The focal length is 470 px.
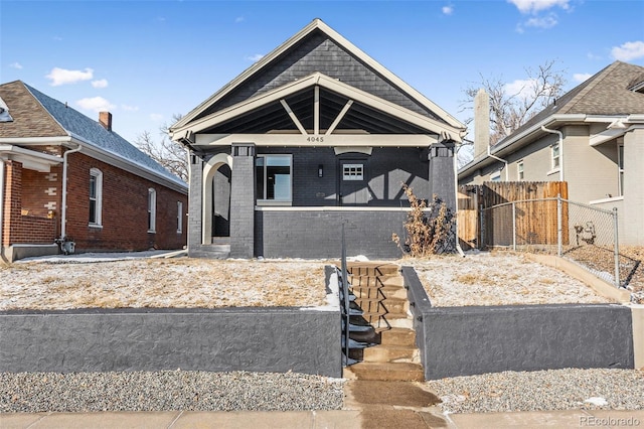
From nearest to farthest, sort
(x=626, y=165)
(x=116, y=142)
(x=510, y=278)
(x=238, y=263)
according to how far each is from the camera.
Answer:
(x=510, y=278) → (x=238, y=263) → (x=626, y=165) → (x=116, y=142)

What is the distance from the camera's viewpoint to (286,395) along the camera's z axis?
17.0 feet

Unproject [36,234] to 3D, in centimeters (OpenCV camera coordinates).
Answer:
(-704, 48, 1152)

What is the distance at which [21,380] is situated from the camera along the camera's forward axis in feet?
18.2

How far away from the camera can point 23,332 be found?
5.83m

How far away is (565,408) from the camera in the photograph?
492cm

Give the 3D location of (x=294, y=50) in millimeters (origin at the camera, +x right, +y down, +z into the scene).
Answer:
(-748, -4420, 12609)

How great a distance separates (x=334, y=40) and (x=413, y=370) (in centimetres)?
952

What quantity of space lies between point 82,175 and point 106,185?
1.49 metres

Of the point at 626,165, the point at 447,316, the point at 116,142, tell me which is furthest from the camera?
the point at 116,142

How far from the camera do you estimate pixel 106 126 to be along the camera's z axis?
19.2 m

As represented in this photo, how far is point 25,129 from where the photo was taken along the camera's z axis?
12258mm

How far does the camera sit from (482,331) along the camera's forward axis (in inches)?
237

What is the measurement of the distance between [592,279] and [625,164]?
20.7 ft

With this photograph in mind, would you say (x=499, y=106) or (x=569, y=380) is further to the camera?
(x=499, y=106)

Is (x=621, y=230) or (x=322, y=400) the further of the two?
(x=621, y=230)

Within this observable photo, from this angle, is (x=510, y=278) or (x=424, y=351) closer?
(x=424, y=351)

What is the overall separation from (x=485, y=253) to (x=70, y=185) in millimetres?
11192

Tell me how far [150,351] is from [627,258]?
9.39 metres

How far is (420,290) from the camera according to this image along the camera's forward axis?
22.9ft

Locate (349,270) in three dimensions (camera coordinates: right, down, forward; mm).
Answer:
(499, 1007, 8414)

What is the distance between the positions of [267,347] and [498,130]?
3450 cm

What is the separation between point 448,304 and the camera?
6523 mm
